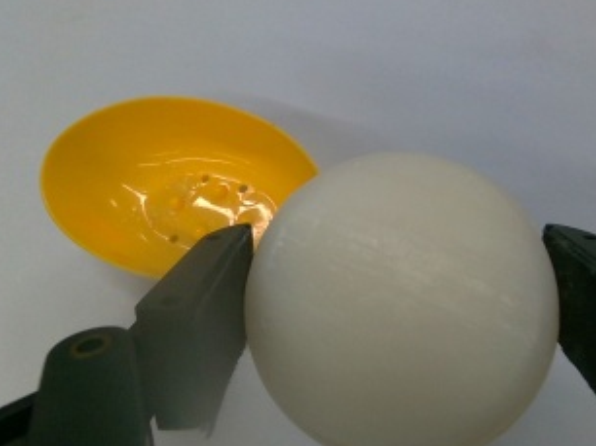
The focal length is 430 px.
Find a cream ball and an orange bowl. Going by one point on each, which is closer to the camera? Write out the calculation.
Cream ball: pixel (400, 312), depth ≈ 7.7 cm
Orange bowl: pixel (166, 189), depth ≈ 20.2 cm
Compare the depths: 7.7 < 20.2
Answer: cream ball
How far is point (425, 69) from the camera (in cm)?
23.5
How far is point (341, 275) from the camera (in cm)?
8.0
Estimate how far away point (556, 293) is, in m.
0.086
